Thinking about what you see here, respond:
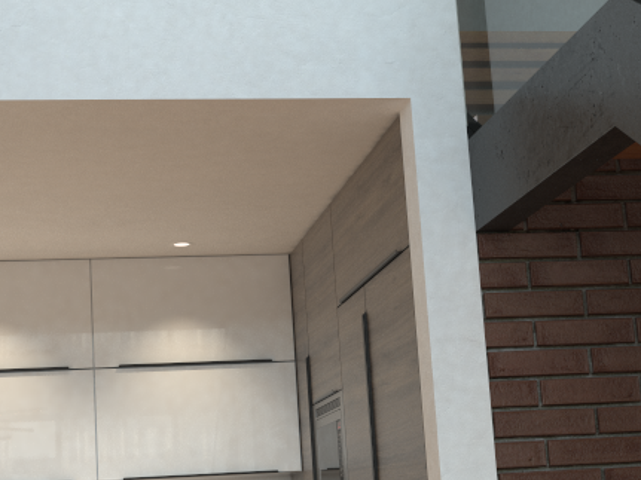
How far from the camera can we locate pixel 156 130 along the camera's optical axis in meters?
3.91

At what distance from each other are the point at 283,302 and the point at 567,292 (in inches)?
85.0

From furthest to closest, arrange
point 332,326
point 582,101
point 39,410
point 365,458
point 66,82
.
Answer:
point 39,410, point 332,326, point 365,458, point 66,82, point 582,101

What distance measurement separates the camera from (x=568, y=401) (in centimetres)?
367

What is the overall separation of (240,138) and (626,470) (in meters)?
1.50

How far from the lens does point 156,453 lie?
17.9 feet

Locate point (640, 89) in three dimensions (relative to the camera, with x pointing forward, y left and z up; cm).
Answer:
(268, -64, 30)

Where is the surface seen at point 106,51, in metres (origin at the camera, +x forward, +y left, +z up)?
(3.64, 0.59, 0.52)

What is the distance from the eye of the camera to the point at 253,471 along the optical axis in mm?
5516

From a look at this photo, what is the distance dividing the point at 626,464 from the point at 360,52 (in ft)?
4.51

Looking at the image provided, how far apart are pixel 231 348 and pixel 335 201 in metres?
1.10

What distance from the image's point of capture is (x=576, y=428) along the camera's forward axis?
144 inches

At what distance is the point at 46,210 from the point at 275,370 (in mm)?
1374

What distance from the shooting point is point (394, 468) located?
4038 mm

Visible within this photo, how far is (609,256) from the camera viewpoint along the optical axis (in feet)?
12.5

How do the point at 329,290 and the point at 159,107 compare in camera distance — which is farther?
the point at 329,290

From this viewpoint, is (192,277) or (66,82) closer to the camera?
(66,82)

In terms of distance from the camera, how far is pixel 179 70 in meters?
3.67

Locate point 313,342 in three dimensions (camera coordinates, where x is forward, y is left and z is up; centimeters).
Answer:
(529, 3, -41)

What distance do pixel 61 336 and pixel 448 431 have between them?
2.40 meters

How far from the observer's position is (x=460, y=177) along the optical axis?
376 cm

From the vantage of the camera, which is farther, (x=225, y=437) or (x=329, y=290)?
(x=225, y=437)

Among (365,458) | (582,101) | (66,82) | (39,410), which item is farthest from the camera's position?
(39,410)
